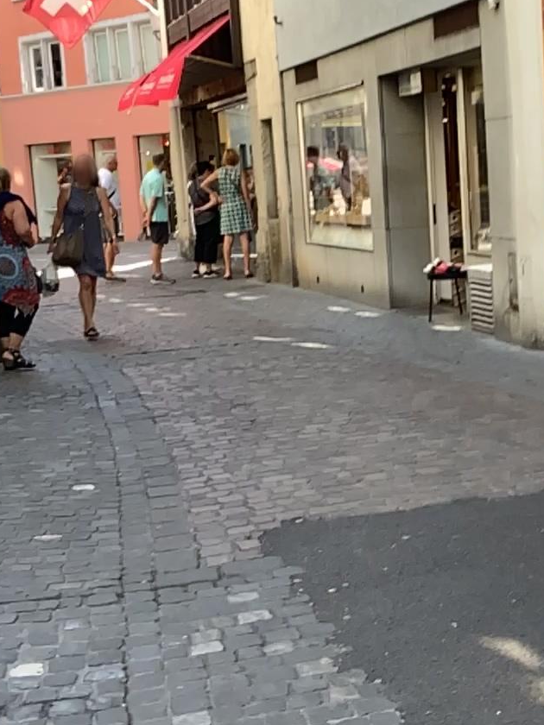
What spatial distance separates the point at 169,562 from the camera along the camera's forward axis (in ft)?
15.6

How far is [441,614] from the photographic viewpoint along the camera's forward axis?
3.91 metres

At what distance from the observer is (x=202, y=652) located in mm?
3792

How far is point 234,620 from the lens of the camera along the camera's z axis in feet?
13.3
